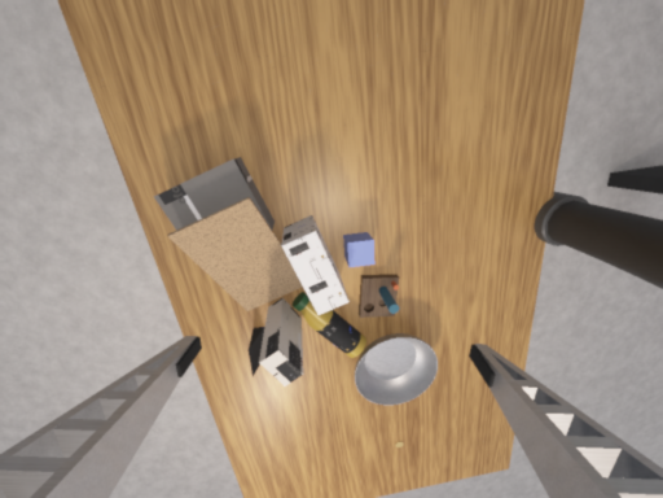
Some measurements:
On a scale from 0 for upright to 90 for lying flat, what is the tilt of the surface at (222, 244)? around 67 deg
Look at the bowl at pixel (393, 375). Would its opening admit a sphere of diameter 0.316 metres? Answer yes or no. no
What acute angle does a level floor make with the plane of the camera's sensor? around 22 deg
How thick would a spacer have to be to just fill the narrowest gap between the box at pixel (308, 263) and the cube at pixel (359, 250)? around 0.020 metres
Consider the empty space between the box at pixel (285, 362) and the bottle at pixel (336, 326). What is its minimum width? around 0.011 metres
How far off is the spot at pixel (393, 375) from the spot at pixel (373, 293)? around 0.201 metres
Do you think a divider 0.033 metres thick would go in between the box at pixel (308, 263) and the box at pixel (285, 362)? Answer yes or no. yes
